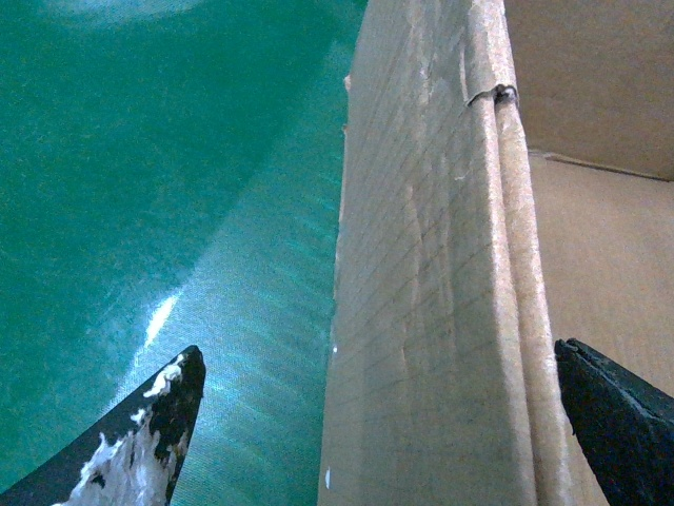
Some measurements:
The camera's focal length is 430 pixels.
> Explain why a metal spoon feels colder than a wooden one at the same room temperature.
Metal conducts heat away from your hand faster than wood does, so it feels colder.
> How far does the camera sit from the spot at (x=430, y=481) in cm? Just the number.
8.4
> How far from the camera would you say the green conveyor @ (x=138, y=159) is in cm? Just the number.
28.2
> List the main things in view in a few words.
Cardboard box, green surface, two dark gripper fingers
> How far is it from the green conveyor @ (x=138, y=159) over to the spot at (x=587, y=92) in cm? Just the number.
30.4
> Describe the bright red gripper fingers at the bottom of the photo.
The gripper fingers aren't bright red; they are dark, nearly black, and the left one has pale, worn-looking patches.
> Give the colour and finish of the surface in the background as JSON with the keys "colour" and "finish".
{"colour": "green", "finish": "slightly shiny"}
